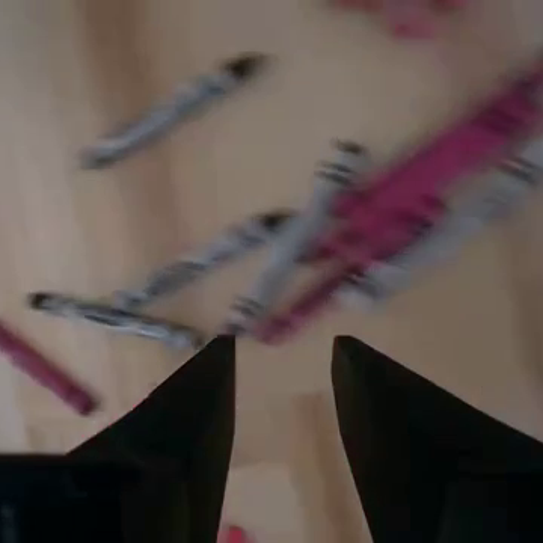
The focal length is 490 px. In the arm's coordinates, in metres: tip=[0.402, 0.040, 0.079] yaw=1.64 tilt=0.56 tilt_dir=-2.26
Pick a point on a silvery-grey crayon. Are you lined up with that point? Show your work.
Silvery-grey crayon: at (216, 83)
Going straight down, the gripper lands at: (359, 332)
Gap right in the picture ≈ -0.053 m
Gap up in the picture ≈ 0.098 m
Picture right, in the arm's axes = (cos(yaw), sin(yaw)) = (cos(1.64), sin(1.64)) = (-0.069, 0.998)
Picture up, in the arm's axes = (-sin(yaw), cos(yaw)) = (-0.998, -0.069)
Move = gap right × picture right + gap up × picture up = -0.053 × (-0.069, 0.998) + 0.098 × (-0.998, -0.069) = (-0.094, -0.060) m
Goal = tip + move = (0.402, 0.040) + (-0.094, -0.060) = (0.308, -0.020) m
Distance to move = √((-0.094)² + (-0.060)²) = 0.112 m
Lined up (within 0.02 m)? 0.112 ≥ 0.02, so no
